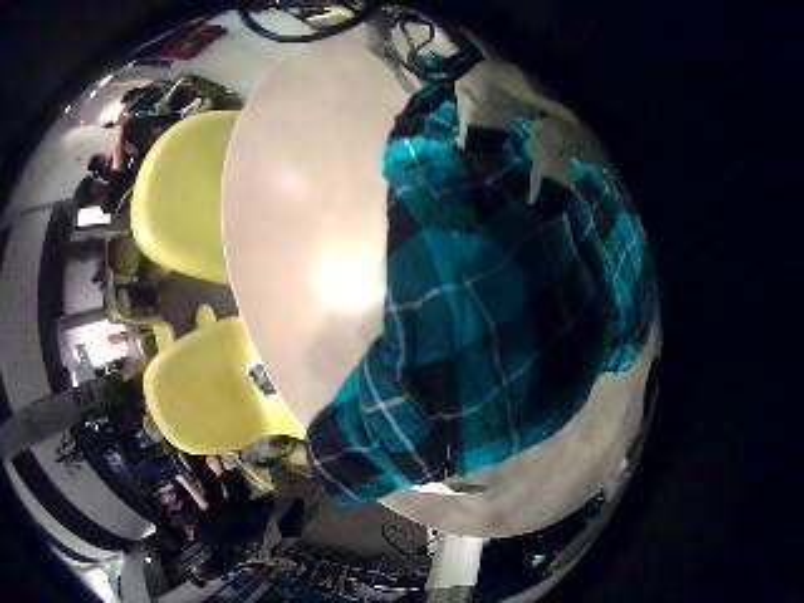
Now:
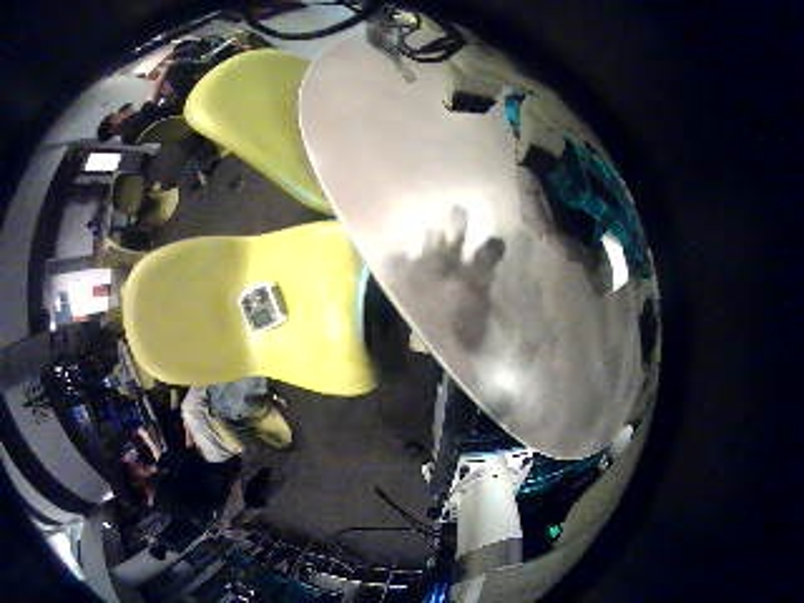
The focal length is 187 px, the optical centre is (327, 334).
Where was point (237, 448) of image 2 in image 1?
[268, 486]
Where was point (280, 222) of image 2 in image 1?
hidden
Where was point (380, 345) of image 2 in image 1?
hidden
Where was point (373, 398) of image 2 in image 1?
hidden
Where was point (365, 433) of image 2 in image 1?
hidden
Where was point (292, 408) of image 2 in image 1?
hidden
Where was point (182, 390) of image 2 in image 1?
hidden
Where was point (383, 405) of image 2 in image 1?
hidden
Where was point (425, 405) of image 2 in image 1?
hidden
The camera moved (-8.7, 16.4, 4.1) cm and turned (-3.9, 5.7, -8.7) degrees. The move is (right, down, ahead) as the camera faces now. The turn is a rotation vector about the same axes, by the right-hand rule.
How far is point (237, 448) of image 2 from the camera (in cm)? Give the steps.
In image 1: (268, 486)
Lens distortion: too large to triangulate
Estimated depth ~ 91.2 cm
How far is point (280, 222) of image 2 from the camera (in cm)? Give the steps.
In image 1: hidden, so can't triangulate
Estimated depth ~ 108.3 cm
